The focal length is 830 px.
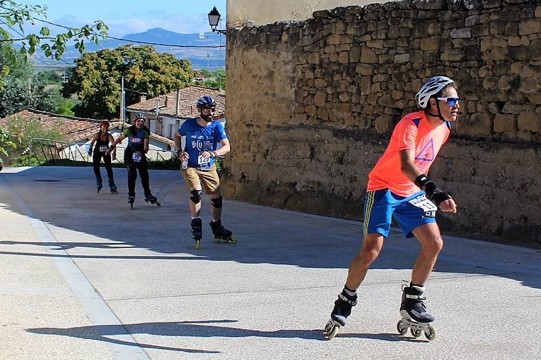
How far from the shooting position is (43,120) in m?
74.7

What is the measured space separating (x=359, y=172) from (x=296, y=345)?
757 cm

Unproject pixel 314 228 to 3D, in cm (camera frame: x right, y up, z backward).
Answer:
(62, -69, -1181)

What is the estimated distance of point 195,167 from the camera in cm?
1010

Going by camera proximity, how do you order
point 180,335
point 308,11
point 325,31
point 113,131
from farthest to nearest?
point 113,131 → point 308,11 → point 325,31 → point 180,335

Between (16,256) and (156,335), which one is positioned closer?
(156,335)

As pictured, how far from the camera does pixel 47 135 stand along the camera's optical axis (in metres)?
68.5

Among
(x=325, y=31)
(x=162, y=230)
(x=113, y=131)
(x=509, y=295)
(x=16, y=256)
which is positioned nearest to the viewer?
(x=509, y=295)

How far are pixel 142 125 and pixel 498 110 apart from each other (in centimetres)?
723

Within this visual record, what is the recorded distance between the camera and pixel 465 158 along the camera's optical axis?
10.8 metres

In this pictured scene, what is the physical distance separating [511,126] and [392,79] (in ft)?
8.12

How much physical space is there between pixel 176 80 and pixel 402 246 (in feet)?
229

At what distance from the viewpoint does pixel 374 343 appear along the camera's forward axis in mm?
5598

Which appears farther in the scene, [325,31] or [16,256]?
[325,31]

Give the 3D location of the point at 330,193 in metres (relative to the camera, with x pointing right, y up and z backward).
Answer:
(0.98, -0.23, -13.59)

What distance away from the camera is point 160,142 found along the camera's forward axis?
73677 mm

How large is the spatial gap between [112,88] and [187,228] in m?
65.6

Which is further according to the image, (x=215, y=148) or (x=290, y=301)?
(x=215, y=148)

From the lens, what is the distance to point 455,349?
214 inches

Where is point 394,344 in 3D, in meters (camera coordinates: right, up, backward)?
(0.83, -1.11, -5.58)

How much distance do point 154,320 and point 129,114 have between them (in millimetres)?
71734

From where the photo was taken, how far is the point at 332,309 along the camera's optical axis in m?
6.56

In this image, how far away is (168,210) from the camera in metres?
14.4
